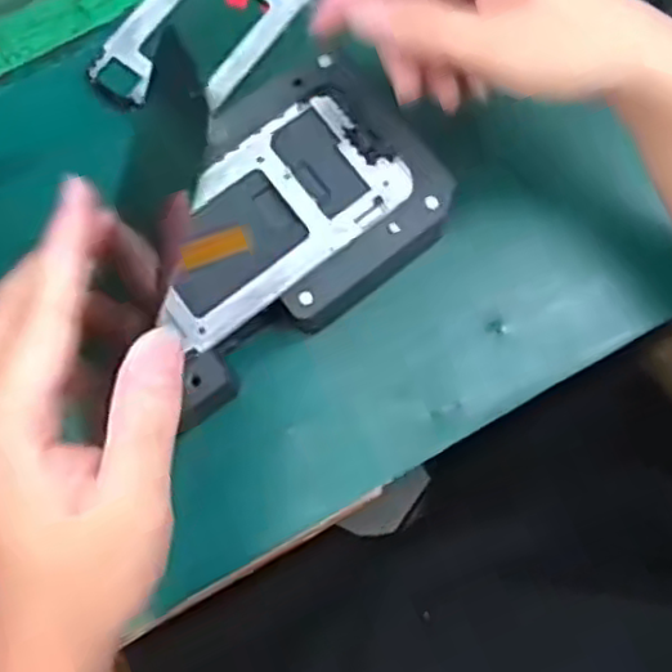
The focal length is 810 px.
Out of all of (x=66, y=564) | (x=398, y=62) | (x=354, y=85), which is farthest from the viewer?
(x=354, y=85)

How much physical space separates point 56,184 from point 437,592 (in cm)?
32.1

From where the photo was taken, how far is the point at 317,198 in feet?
1.312

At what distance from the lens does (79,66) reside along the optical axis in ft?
1.517

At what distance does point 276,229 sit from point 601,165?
199 mm

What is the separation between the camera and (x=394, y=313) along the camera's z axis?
42.8 cm

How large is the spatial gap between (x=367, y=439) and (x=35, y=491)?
19.4 centimetres

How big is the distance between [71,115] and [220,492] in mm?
228

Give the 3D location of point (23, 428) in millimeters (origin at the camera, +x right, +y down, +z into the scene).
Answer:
(-99, 28, 266)

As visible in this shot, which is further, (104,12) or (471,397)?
(104,12)

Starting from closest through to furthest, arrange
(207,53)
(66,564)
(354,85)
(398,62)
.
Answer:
(66,564)
(398,62)
(354,85)
(207,53)

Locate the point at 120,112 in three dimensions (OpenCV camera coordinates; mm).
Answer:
(-123, -129, 455)

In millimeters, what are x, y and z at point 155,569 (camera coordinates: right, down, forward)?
(-59, 76, 278)

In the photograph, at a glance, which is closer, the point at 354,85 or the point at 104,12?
the point at 354,85

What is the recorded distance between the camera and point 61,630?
282 millimetres

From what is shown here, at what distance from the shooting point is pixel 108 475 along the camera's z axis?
10.51 inches

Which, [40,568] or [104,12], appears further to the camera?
[104,12]

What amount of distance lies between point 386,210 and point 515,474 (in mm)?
219

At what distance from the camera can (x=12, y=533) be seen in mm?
274

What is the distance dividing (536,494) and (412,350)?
16.2 centimetres

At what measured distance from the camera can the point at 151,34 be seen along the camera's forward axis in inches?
18.09

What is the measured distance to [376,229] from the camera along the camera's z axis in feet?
1.290

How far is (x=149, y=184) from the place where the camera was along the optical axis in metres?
0.448
